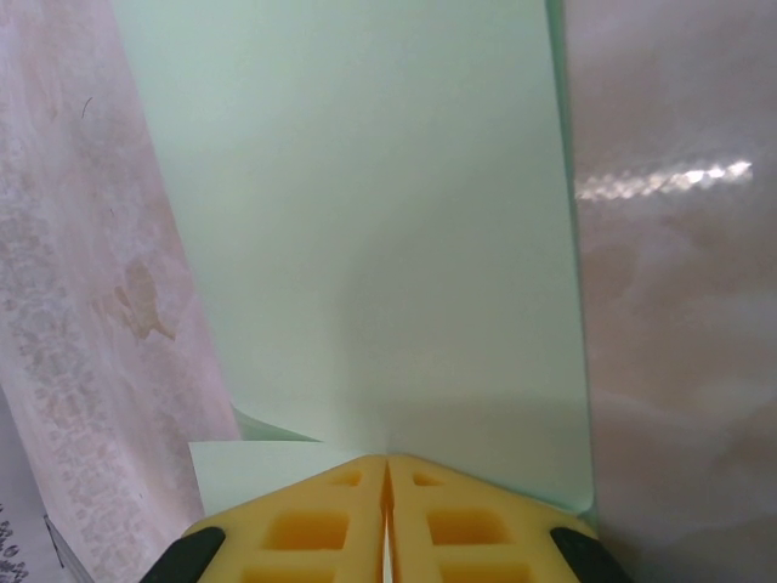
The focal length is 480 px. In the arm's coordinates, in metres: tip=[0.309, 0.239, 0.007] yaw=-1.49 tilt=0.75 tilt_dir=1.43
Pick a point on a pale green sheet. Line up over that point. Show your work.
Pale green sheet: pixel (378, 219)
Where the gripper would land: (397, 473)
Error right in the picture ≈ -0.002 m
Error up in the picture ≈ 0.050 m
Picture right, in the arm's axes = (cos(yaw), sin(yaw)) = (cos(-1.49), sin(-1.49)) = (0.081, -0.997)
Picture up, in the arm's axes = (-sin(yaw), cos(yaw)) = (0.997, 0.081)
Move = error right · picture right + error up · picture up = -0.002 · (0.081, -0.997) + 0.050 · (0.997, 0.081) = (0.050, 0.006) m
Goal = tip + move = (0.309, 0.239) + (0.050, 0.006) = (0.359, 0.245) m
Length of the move = √(0.050² + 0.006²) = 0.050 m
Lined up to begin with (within 0.02 m)? 0.050 ≥ 0.02, so no
